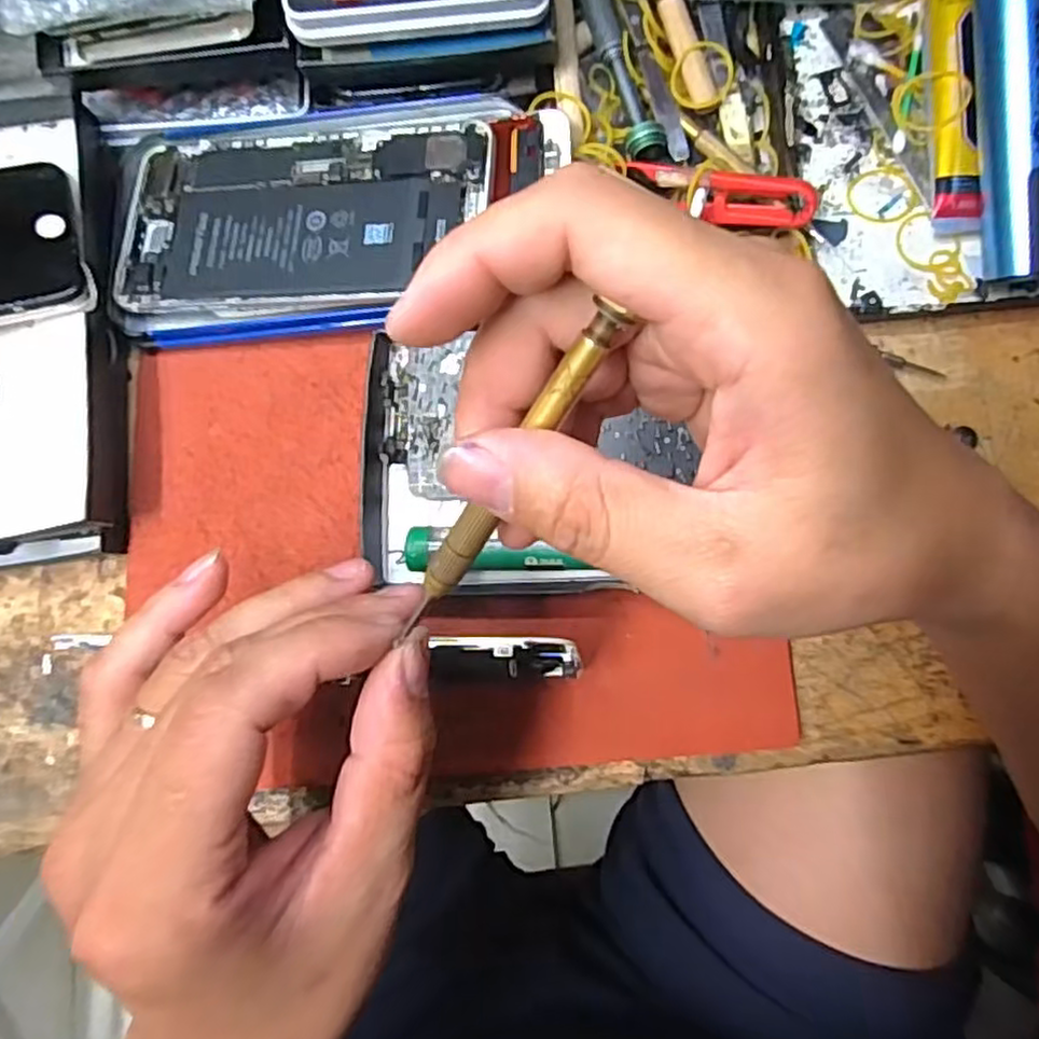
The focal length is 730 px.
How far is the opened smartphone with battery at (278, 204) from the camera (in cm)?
29.7
